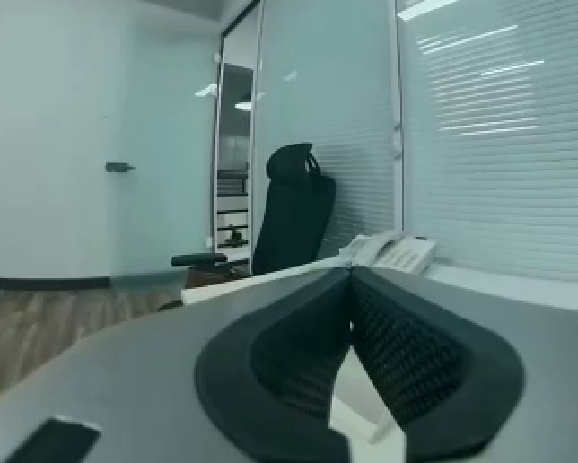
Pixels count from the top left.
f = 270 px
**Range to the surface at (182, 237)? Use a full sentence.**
From the lens, the surface at (182, 237) is about 253.5 centimeters away.

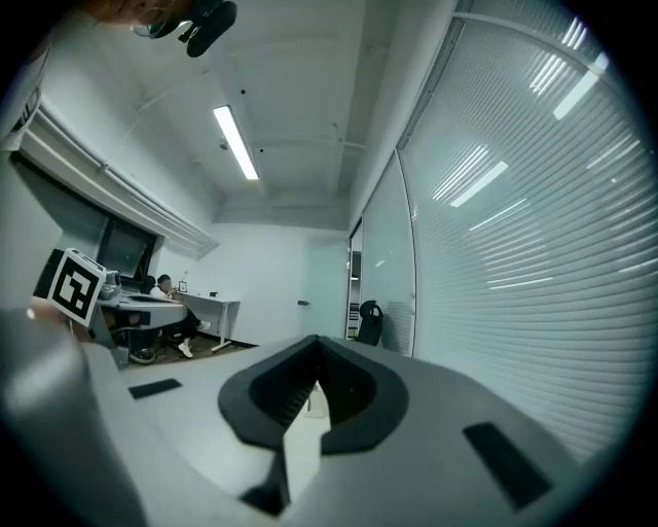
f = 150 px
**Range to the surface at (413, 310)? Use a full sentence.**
From the lens, the surface at (413, 310) is about 82.0 centimeters away.

